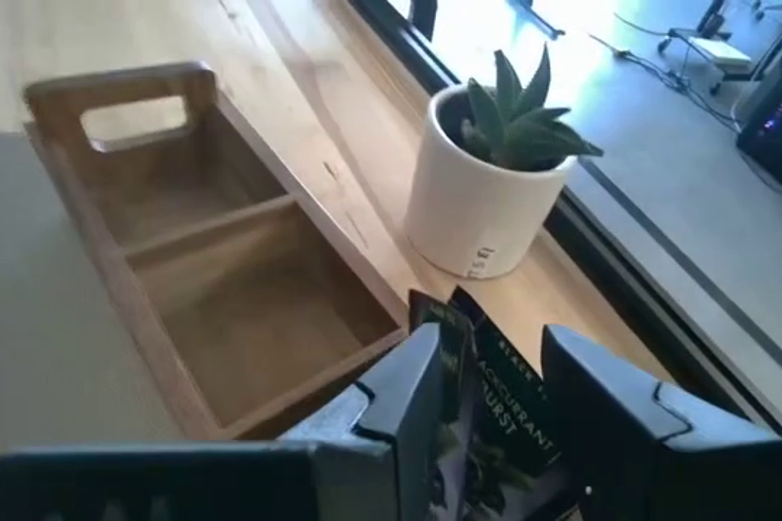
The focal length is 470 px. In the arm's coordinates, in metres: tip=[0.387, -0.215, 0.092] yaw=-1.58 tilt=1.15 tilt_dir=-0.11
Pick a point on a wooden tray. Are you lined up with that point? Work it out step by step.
Wooden tray: at (215, 295)
Where the gripper would land if it went straight down: (470, 397)
Gap right in the image ≈ -0.096 m
Gap up in the image ≈ 0.065 m
Image right, in the arm's axes = (cos(yaw), sin(yaw)) = (cos(-1.58), sin(-1.58)) = (-0.009, -1.000)
Image up, in the arm's axes = (-sin(yaw), cos(yaw)) = (1.000, -0.009)
Move = gap right × image right + gap up × image up = -0.096 × (-0.009, -1.000) + 0.065 × (1.000, -0.009) = (0.066, 0.095) m
New position = tip + move = (0.387, -0.215) + (0.066, 0.095) = (0.453, -0.120) m
Distance to move = √(0.066² + 0.095²) = 0.116 m
Lined up (within 0.02 m)? 0.116 ≥ 0.02, so no
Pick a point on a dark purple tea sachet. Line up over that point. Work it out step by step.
Dark purple tea sachet: at (490, 398)
Where the gripper would land if it went straight down: (470, 397)
Gap right in the image ≈ 0.006 m
Gap up in the image ≈ 0.001 m
Image right, in the arm's axes = (cos(yaw), sin(yaw)) = (cos(-1.58), sin(-1.58)) = (-0.009, -1.000)
Image up, in the arm's axes = (-sin(yaw), cos(yaw)) = (1.000, -0.009)
Move = gap right × image right + gap up × image up = 0.006 × (-0.009, -1.000) + 0.001 × (1.000, -0.009) = (0.001, -0.006) m
New position = tip + move = (0.387, -0.215) + (0.001, -0.006) = (0.388, -0.221) m
Distance to move = √(0.001² + (-0.006)²) = 0.006 m
Lined up already (within 0.02 m)? 0.006 < 0.02, so yes
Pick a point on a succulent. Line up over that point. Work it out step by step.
Succulent: at (516, 128)
Where the gripper would land if it went straight down: (470, 397)
Gap right in the image ≈ 0.022 m
Gap up in the image ≈ 0.130 m
Image right, in the arm's axes = (cos(yaw), sin(yaw)) = (cos(-1.58), sin(-1.58)) = (-0.009, -1.000)
Image up, in the arm's axes = (-sin(yaw), cos(yaw)) = (1.000, -0.009)
Move = gap right × image right + gap up × image up = 0.022 × (-0.009, -1.000) + 0.130 × (1.000, -0.009) = (0.130, -0.023) m
New position = tip + move = (0.387, -0.215) + (0.130, -0.023) = (0.517, -0.238) m
Distance to move = √(0.130² + (-0.023)²) = 0.132 m
Lined up already (within 0.02 m)? 0.132 ≥ 0.02, so no
